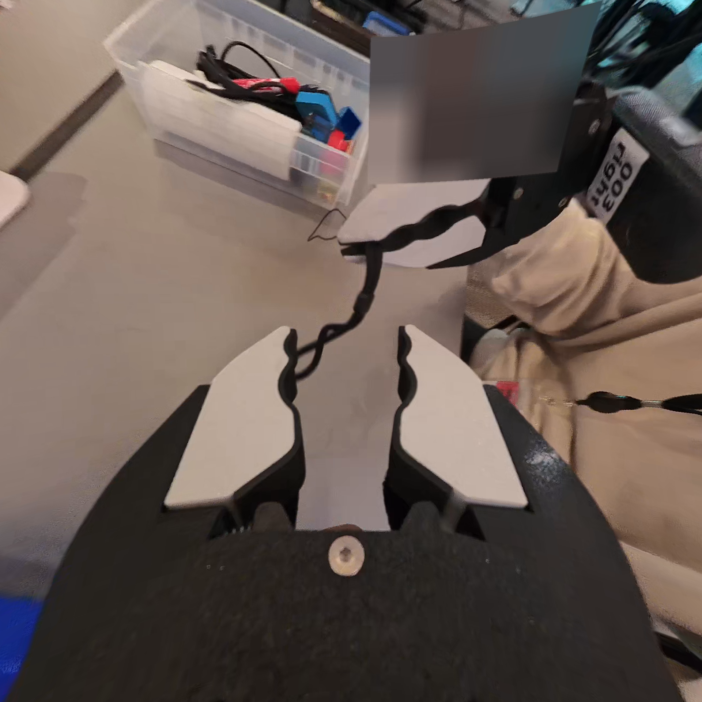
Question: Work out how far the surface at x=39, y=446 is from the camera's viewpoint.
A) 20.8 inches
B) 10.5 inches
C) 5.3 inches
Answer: B

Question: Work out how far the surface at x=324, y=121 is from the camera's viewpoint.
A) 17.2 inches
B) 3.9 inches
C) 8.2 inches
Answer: A

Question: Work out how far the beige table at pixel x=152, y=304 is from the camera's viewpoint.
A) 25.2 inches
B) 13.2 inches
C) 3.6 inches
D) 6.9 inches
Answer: B

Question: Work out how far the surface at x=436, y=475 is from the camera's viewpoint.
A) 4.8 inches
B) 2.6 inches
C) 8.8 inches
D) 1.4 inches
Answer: B

